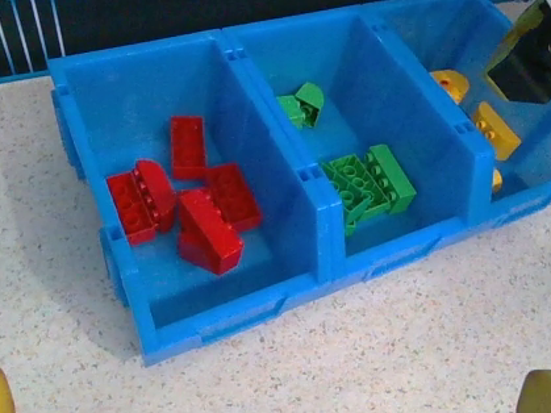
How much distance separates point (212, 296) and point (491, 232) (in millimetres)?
295

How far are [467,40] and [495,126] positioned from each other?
0.348 feet

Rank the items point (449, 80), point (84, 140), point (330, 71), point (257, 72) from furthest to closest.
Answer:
point (449, 80)
point (330, 71)
point (257, 72)
point (84, 140)

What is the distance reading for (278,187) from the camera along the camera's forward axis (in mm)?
415

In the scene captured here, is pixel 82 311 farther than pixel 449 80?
No

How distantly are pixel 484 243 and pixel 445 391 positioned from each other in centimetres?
16.3

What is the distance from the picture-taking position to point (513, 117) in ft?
1.842

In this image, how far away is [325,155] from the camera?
54.2 cm

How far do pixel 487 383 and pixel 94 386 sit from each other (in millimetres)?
321

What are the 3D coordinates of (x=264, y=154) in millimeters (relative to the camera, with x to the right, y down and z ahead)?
(-9, -42, 421)

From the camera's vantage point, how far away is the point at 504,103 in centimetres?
56.6

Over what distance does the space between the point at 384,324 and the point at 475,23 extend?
0.351 m

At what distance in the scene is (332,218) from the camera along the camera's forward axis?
0.376 metres

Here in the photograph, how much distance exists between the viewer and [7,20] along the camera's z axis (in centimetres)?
50.1

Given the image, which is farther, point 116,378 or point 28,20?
point 28,20

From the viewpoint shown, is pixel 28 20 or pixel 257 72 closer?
pixel 257 72

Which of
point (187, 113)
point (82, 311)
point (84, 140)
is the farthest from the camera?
point (187, 113)

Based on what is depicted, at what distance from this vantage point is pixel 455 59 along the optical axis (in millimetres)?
608

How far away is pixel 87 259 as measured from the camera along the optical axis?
0.433 meters

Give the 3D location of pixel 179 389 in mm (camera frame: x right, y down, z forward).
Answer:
(-74, 141, 388)

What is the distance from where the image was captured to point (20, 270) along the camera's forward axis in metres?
0.417

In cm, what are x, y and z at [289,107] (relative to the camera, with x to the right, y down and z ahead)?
(1.5, -10.2, 52.9)

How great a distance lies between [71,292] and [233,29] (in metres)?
0.268
